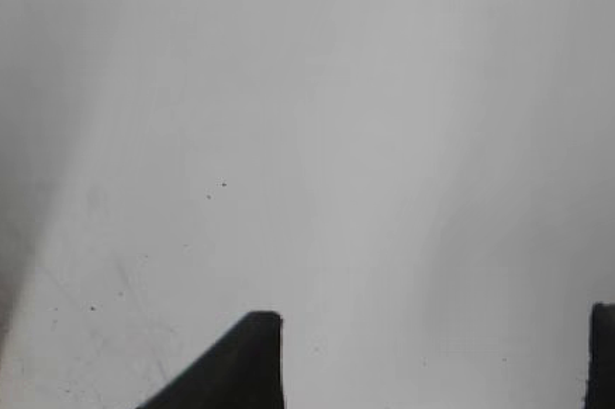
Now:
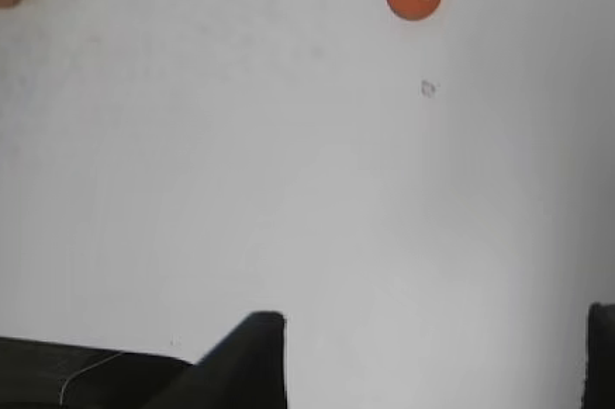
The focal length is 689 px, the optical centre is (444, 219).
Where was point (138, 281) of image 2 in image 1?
out of view
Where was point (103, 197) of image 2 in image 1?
out of view
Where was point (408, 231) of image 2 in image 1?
out of view
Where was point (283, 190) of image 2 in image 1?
out of view
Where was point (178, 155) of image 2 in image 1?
out of view
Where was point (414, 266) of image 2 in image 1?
out of view
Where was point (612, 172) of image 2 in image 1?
out of view
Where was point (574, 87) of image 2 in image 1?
out of view
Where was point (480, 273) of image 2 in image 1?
out of view
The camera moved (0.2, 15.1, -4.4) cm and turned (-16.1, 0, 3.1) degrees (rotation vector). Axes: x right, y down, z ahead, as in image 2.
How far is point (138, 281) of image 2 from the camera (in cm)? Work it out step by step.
Same point in image 1: out of view, so can't triangulate
Depth by eye ≈ 37.0 cm
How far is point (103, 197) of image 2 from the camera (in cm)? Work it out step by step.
Same point in image 1: out of view, so can't triangulate
Depth by eye ≈ 36.8 cm
